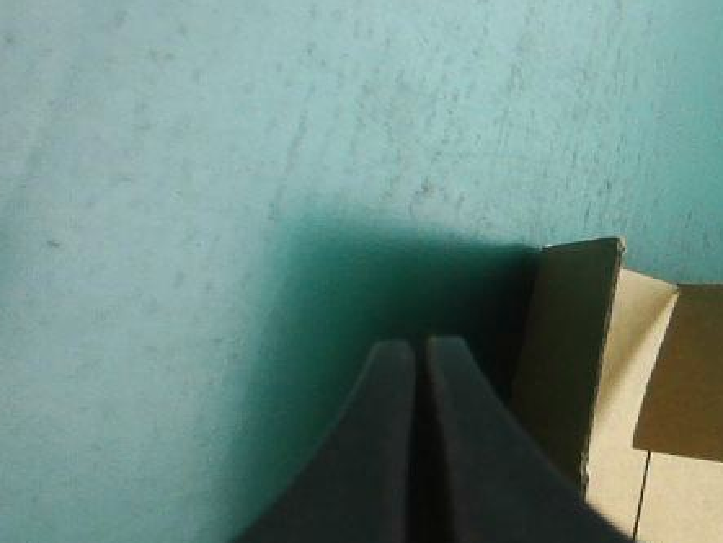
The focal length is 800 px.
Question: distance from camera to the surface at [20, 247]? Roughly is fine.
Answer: About 0.21 meters.

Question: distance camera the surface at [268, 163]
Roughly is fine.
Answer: Around 0.25 meters.

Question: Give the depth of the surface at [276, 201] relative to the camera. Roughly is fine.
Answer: Roughly 0.25 meters.

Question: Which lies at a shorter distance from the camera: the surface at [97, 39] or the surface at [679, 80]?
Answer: Should be the surface at [97, 39].

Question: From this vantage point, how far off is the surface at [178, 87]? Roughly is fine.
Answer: 0.23 meters, roughly.

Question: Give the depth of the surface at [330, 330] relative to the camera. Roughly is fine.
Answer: 0.27 meters, roughly.

